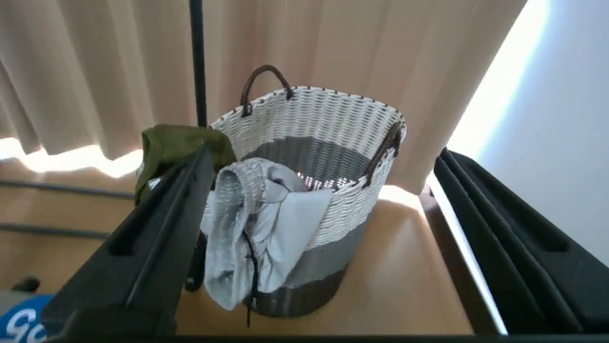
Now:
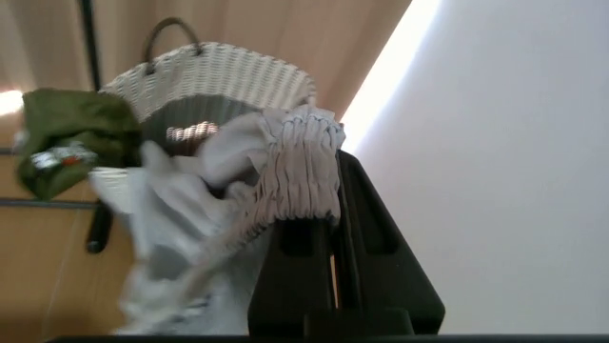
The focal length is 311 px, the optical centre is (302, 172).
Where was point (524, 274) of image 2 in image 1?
out of view
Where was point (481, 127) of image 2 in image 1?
out of view
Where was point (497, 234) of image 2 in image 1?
out of view
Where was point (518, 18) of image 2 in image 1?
out of view
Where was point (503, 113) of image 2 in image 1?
out of view
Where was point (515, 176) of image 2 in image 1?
out of view
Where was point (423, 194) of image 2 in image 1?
hidden
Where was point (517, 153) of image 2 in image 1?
out of view
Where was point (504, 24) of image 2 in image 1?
out of view
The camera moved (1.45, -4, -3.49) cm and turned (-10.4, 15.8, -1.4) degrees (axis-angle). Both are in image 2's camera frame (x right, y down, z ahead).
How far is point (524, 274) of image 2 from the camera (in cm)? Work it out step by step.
Same point in image 1: out of view, so can't triangulate
Estimated depth ~ 58.3 cm
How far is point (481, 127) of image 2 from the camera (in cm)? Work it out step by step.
Same point in image 1: out of view, so can't triangulate
Estimated depth ~ 73.1 cm
